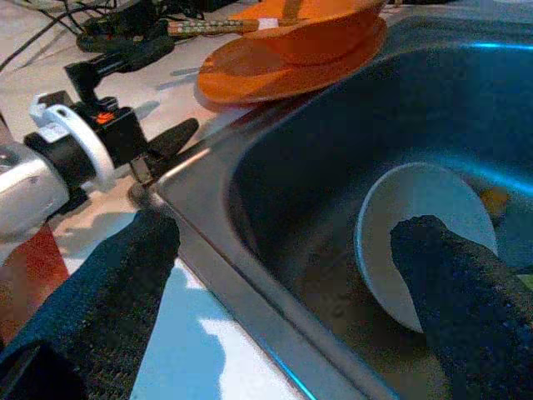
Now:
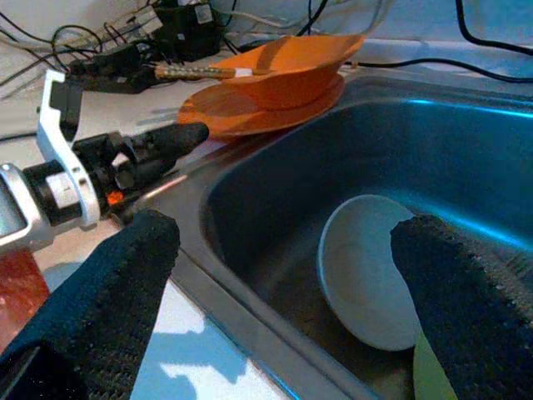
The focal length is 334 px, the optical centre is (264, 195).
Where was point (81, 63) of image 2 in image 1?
[95, 22]
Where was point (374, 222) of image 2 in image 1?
[420, 192]
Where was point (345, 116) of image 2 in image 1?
[386, 68]
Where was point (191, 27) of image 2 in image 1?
out of view
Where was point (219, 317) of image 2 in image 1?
[248, 324]
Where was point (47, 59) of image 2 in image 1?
[62, 20]
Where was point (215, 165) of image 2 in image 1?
[239, 135]
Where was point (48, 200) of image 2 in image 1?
moved
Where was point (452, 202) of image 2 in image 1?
[511, 165]
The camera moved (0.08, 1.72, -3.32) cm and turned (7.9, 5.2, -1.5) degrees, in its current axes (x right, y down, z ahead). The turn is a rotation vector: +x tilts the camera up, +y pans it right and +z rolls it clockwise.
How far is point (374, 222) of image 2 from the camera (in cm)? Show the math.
Same point in image 1: (420, 192)
Lens distortion: small
With the camera's turn undone = (420, 192) rotated by (-7.9, -5.2, 1.5) degrees = (385, 241)
Shift in y = 241 - 222 = 19 px
Pixels from centre = 241 - 195 = 46 px
Depth = (focal length * move down - pixels from centre * move ahead) / shift = (334 * 1.72 - 46 * (-3.32)) / 19 = (574.48 - (-152.72)) / 19 = 727.2 / 19 = 38.3 cm
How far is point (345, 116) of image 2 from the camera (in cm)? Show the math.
Same point in image 1: (386, 68)
Lens distortion: small
With the camera's turn undone = (386, 68) rotated by (-7.9, -5.2, 1.5) degrees = (351, 124)
Shift in y = 124 - 116 = 8 px, too small to triangulate
Depth ≈ 43.4 cm
